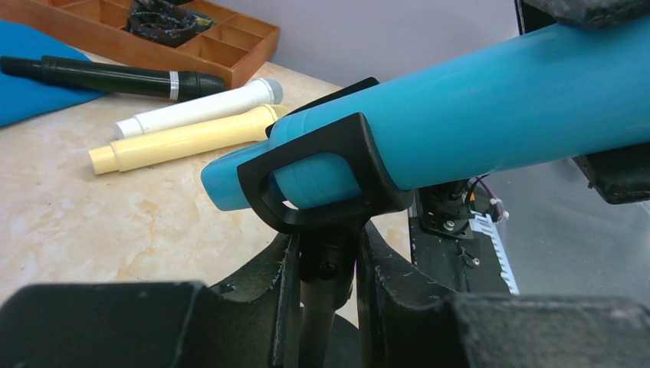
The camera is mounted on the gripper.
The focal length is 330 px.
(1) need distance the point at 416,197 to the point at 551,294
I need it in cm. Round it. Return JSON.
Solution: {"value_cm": 20}
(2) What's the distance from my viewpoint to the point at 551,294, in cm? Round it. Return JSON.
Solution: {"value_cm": 39}
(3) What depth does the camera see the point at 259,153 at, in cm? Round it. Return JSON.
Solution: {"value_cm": 11}
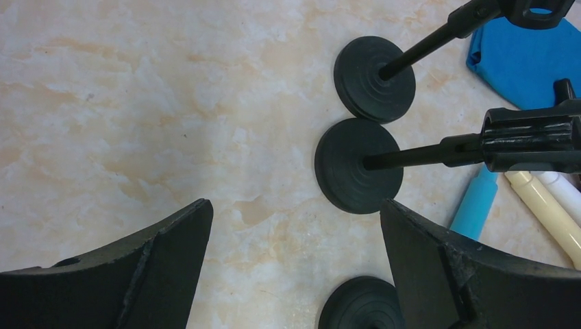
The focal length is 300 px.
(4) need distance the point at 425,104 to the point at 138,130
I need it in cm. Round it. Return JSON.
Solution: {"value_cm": 35}
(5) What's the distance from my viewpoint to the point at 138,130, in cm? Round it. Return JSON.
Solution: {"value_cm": 28}
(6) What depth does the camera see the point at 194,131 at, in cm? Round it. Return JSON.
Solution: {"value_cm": 30}
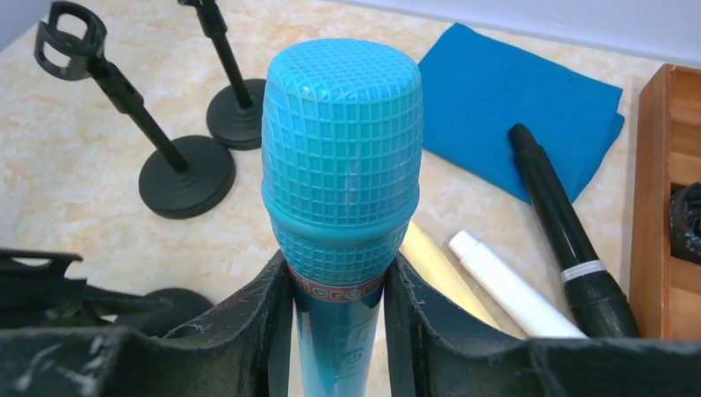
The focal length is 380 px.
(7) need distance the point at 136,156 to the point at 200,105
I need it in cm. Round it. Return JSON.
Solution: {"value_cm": 11}
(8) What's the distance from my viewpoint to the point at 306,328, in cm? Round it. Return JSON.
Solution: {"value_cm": 14}
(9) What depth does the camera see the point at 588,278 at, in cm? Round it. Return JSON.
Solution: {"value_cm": 32}
